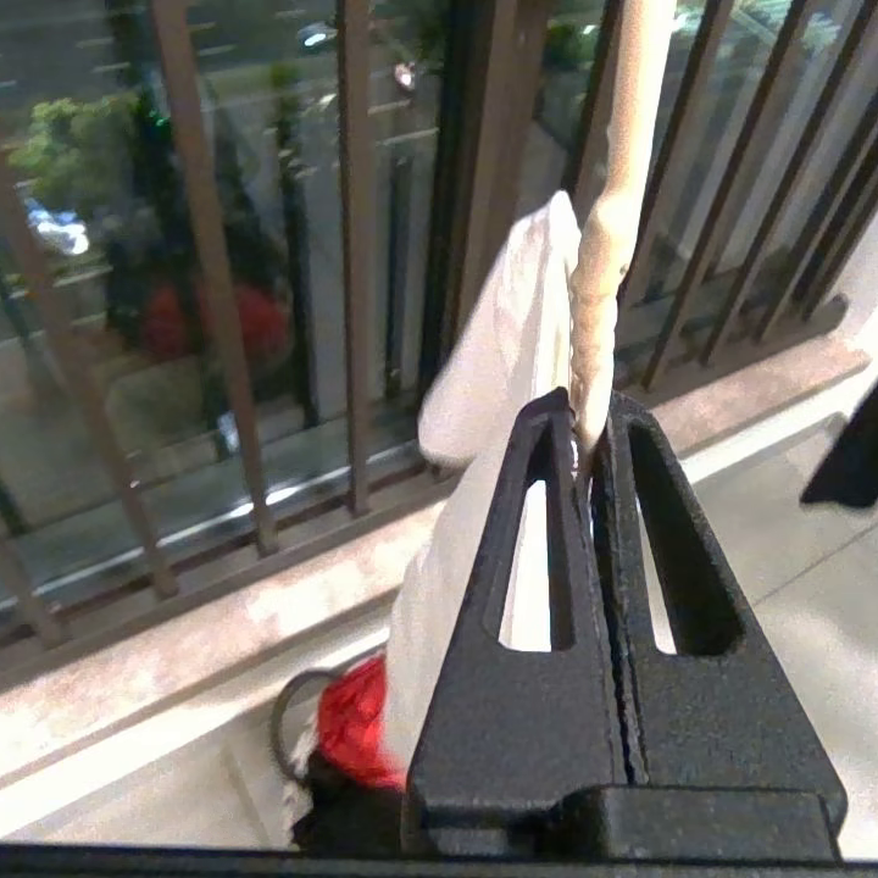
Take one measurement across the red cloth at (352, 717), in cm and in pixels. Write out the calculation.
Actual size: about 12.8 cm
Opposite edges: (345, 674), (364, 785)
Size in pixels = sqrt((364 - 345)^2 + (785 - 674)^2) = 113 px
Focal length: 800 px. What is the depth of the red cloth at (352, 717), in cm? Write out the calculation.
Depth = focal length * actual size / size in pixels = 800 * 12.8 / 113 = 90.6 cm
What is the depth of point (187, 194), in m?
0.645
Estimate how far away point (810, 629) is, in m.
1.469
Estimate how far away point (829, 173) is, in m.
1.179
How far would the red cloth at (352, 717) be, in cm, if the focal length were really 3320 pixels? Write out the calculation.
Depth = focal length * actual size / size in pixels = 3320 * 12.8 / 113 = 376.1 cm
